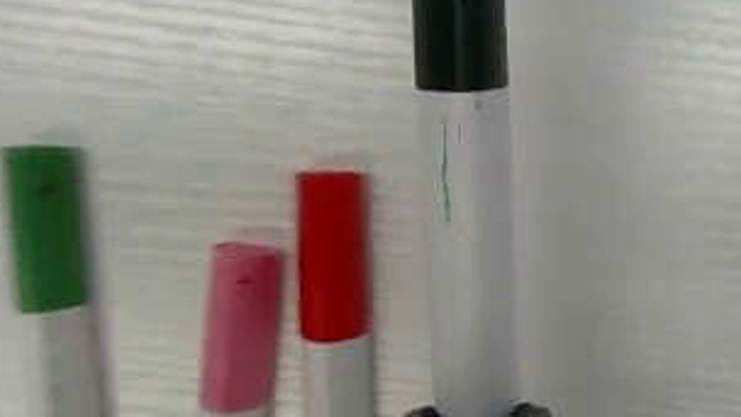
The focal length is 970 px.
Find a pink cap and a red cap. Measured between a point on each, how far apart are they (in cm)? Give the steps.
Pink cap: at (247, 269), depth ≈ 17.7 cm
Red cap: at (332, 196), depth ≈ 17.3 cm
Gap in the image plane ≈ 2.1 cm
Depth gap = 17.7 - 17.3 = 0.4 cm
Distance = √(gap in the image plane² + depth gap²) = √(2.1² + 0.4²) = 2.1 cm
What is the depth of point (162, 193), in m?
0.180
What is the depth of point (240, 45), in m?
0.175
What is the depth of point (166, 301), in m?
0.184
